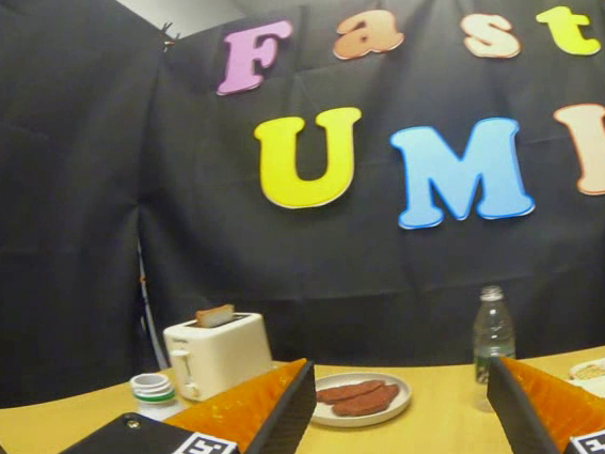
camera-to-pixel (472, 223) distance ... 758 millimeters.
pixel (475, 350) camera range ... 434 millimeters.
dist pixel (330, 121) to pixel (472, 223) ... 497 millimeters.
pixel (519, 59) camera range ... 756 millimeters.
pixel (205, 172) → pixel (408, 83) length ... 664 millimeters.
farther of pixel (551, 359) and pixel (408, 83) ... Pixel (408, 83).
